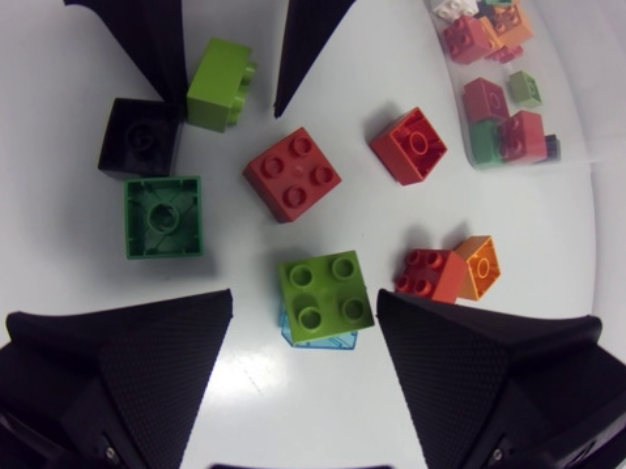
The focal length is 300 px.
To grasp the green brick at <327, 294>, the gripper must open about 0.03 metres.
